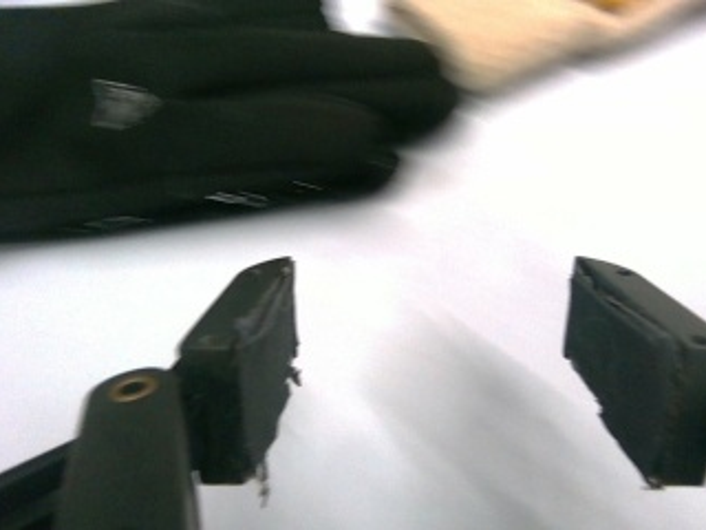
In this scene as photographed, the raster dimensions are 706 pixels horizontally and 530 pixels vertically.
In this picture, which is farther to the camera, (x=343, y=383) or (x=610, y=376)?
(x=343, y=383)

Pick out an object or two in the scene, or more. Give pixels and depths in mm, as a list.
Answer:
- black glove (144,122): 147 mm

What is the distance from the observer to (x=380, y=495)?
0.119 meters

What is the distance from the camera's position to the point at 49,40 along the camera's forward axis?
152 mm

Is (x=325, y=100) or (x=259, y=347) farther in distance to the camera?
(x=325, y=100)

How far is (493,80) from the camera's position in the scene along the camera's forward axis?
173mm

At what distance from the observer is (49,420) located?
13.6 centimetres

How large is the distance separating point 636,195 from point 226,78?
0.450 ft

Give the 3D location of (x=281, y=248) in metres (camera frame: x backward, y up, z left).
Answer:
(-0.158, 0.005, 0.023)

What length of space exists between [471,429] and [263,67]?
0.120 metres

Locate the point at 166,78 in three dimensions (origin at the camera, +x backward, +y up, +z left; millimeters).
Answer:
(-145, 55, 54)

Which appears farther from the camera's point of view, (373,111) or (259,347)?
(373,111)

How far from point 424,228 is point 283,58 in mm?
68

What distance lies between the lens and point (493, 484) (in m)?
0.117

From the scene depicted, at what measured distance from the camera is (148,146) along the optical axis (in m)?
0.149

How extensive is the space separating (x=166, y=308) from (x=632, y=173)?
16.0cm

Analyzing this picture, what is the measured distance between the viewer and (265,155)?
0.148 metres

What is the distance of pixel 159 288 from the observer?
0.155 meters
